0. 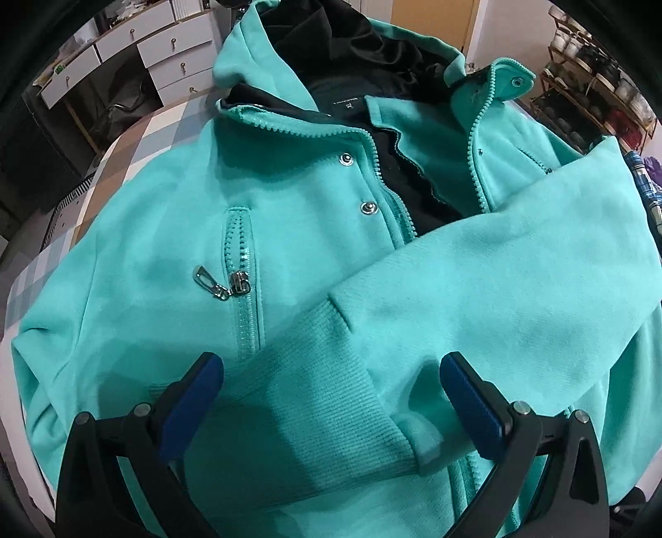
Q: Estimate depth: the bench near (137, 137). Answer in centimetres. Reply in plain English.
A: Its depth is about 21.8 centimetres.
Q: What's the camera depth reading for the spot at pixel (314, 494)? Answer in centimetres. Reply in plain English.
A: 7.7 centimetres, roughly.
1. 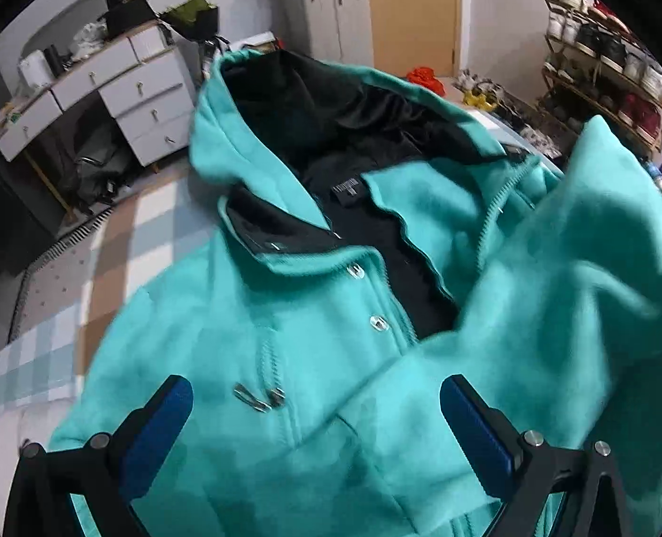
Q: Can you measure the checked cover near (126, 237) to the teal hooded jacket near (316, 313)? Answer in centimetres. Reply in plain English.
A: approx 26.0 centimetres
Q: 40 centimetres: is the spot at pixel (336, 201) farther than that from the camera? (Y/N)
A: N.
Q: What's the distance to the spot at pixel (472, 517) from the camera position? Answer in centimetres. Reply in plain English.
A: The depth is 10.6 centimetres.
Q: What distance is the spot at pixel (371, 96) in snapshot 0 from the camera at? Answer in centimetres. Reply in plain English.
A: Approximately 18.4 centimetres.
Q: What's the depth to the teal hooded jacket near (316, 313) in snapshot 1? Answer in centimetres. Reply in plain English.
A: I'd estimate 18.6 centimetres.
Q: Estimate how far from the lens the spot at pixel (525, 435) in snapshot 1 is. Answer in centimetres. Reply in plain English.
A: The camera is 6.0 centimetres from the spot at pixel (525, 435) in snapshot 1.
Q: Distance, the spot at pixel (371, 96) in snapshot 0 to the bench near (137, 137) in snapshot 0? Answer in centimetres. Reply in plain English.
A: About 29.1 centimetres, straight-line.
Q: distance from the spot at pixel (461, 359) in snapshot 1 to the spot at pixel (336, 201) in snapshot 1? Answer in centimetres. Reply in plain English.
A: I get 16.4 centimetres.
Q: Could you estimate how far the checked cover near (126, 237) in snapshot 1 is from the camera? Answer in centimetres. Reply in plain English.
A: Roughly 28.4 centimetres from the viewpoint.
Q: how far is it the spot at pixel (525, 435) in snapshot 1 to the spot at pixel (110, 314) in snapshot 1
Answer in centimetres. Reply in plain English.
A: roughly 32.3 centimetres
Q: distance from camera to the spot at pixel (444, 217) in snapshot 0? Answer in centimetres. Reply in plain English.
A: It's 15.3 centimetres away.
